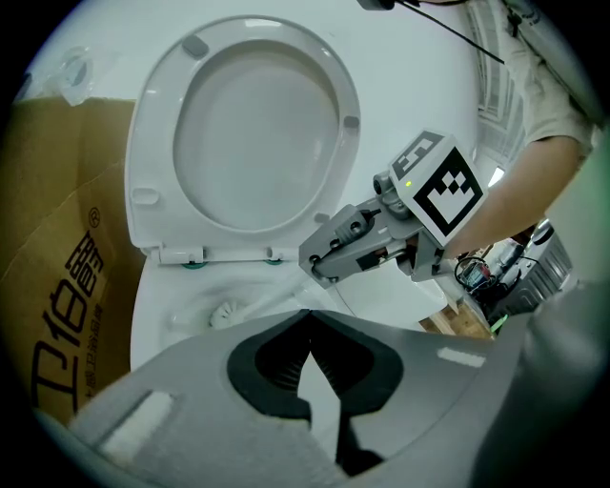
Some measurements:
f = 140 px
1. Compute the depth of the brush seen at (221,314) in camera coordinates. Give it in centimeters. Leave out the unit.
26.7
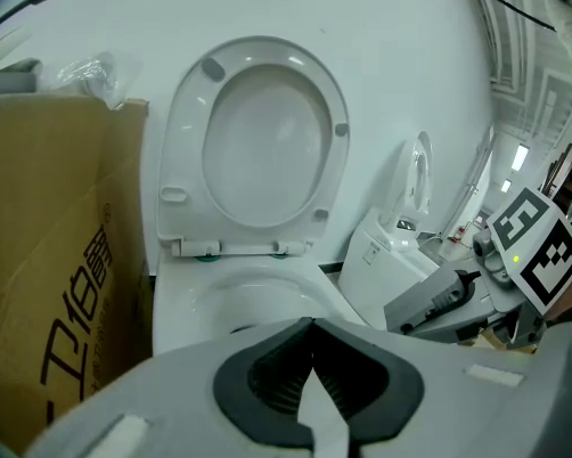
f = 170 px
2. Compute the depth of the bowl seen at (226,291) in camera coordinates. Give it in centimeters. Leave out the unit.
37.1
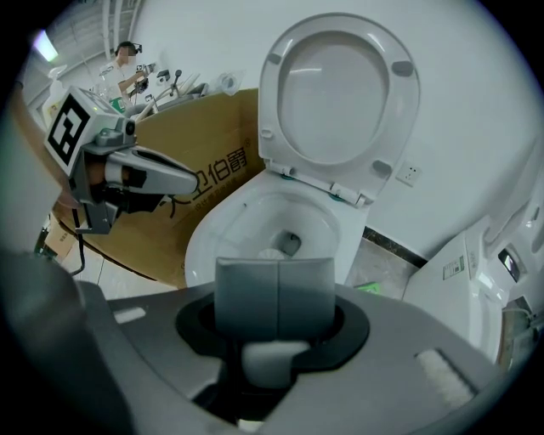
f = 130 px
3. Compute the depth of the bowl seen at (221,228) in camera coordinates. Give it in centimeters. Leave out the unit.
34.4
